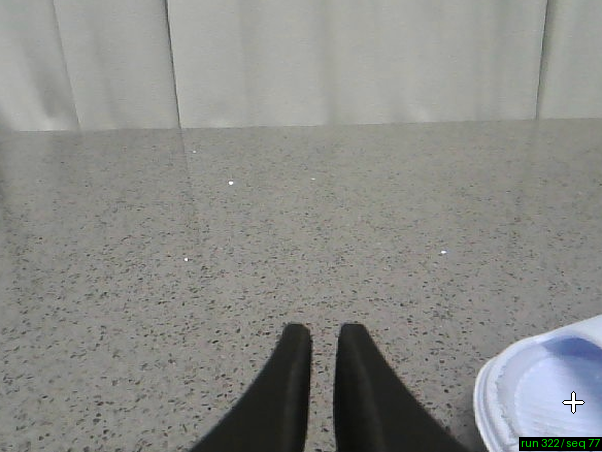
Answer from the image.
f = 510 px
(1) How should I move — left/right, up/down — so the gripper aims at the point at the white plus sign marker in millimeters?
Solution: right: 93; down: 60
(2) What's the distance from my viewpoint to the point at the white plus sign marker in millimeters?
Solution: 190
